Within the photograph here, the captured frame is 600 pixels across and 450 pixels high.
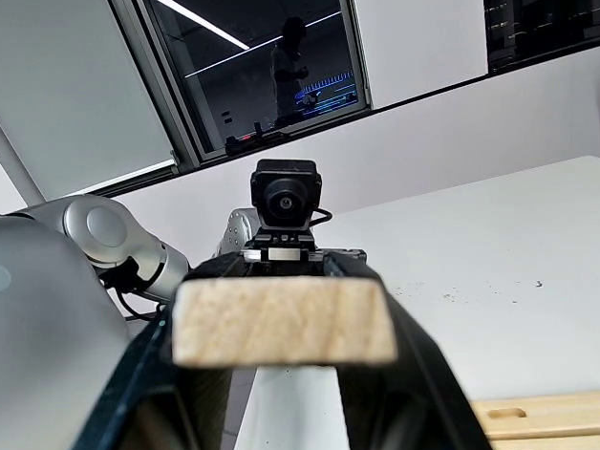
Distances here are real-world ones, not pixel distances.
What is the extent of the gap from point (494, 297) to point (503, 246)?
132 mm

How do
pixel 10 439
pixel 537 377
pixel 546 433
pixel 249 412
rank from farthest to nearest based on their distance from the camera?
pixel 249 412
pixel 537 377
pixel 546 433
pixel 10 439

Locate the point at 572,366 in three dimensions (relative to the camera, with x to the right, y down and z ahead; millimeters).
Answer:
(277, 143, 288)

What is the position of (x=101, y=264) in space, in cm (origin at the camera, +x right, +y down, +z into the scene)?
(-20.1, 4.0, 28.9)

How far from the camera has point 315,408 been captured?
33.1 centimetres

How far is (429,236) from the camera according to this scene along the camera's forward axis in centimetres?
58.6

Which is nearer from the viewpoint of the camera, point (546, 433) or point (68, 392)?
point (68, 392)

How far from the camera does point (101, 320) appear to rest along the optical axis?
221 mm

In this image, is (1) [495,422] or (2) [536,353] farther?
(2) [536,353]

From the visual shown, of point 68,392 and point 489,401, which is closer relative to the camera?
point 68,392

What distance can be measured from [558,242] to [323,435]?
45.8cm

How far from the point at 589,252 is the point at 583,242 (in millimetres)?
29

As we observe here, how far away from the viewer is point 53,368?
0.180m

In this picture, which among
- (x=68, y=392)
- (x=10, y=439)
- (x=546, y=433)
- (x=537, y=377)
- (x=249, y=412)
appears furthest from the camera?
(x=249, y=412)

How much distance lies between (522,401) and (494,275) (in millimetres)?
217

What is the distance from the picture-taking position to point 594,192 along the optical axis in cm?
55.4

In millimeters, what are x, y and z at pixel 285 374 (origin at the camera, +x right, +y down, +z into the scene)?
(-20, 206, 389)

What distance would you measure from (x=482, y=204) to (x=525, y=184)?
0.119 m

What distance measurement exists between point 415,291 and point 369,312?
439 mm

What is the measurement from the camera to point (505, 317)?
36.6 cm

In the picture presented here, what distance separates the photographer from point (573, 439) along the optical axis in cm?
22.0

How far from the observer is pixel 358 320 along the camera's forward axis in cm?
6.0

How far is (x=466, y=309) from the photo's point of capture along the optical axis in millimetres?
396
